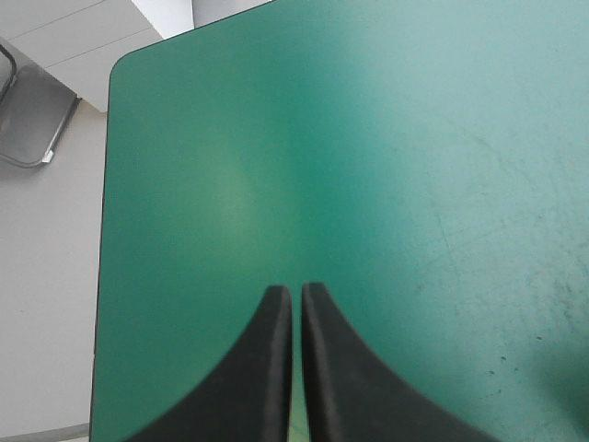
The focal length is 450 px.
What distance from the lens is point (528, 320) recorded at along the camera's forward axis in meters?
0.349

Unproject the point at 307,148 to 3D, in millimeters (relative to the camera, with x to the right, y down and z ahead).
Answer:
(17, -51, 465)

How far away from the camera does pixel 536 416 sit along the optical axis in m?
0.327

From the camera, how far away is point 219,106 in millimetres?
523

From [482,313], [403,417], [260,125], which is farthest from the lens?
[260,125]

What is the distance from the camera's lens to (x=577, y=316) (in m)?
0.340

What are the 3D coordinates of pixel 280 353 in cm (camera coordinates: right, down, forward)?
(-0.2, 2.8, 8.4)

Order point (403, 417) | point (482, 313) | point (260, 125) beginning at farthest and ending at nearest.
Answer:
point (260, 125)
point (482, 313)
point (403, 417)

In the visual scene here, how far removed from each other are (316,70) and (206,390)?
0.460 metres

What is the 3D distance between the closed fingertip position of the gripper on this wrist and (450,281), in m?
0.289

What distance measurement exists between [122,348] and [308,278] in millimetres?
198

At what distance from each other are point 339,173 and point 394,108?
85 mm

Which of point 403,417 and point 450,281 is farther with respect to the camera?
point 450,281

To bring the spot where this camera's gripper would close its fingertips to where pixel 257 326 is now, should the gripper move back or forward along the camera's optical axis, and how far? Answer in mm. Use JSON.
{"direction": "back", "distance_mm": 25}

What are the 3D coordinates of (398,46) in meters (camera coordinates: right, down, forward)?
(0.111, -0.158, 0.475)

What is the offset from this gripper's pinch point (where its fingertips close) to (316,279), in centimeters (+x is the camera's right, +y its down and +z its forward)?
(2.1, 4.2, 29.2)

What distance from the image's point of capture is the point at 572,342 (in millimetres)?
335

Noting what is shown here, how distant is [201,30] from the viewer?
1.893 ft

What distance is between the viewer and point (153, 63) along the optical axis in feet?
1.917

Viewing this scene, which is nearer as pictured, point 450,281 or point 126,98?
point 450,281

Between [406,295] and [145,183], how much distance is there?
308mm

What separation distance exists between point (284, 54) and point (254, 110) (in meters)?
0.076

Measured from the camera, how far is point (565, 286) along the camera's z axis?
1.146 ft

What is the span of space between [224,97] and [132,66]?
0.155 m

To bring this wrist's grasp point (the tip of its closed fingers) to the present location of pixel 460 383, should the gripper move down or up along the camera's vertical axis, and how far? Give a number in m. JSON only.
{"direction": "down", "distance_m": 0.109}

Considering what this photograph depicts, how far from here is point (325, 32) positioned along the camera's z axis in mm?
513

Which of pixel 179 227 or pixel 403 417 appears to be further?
pixel 179 227
